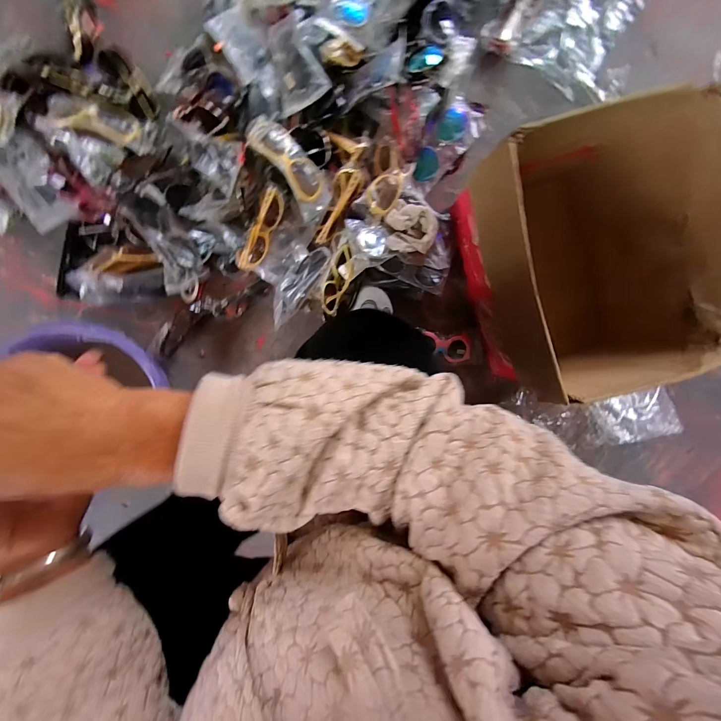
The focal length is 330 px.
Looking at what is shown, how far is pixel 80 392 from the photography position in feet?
0.574

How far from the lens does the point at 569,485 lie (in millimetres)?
152

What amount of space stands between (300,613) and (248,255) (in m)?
0.559

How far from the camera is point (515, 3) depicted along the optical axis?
24.11 inches

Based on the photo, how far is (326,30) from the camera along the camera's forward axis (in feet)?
1.725

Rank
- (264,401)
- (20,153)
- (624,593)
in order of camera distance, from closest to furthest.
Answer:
1. (624,593)
2. (264,401)
3. (20,153)

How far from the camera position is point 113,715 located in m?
0.221

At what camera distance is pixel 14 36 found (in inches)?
22.84

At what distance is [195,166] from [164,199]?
0.080m

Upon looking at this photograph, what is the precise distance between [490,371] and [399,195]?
0.407 meters

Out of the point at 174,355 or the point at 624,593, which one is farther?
the point at 174,355

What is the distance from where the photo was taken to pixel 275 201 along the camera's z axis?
22.73 inches

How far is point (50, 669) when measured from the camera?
20.9 centimetres

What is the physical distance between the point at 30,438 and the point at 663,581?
279mm

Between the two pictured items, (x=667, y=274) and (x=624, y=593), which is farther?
(x=667, y=274)

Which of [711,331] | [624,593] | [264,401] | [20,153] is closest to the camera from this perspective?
[624,593]

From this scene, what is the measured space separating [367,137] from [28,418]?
614 mm

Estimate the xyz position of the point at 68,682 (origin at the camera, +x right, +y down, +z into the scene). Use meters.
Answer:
(-0.190, 0.210, 0.214)

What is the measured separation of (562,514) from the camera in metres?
0.143

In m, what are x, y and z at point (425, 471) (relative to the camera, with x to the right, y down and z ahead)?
(0.036, 0.061, 0.180)

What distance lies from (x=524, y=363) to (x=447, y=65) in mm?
540

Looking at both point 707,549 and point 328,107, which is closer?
point 707,549

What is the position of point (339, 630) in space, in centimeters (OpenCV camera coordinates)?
(-0.9, 12.0, 14.6)
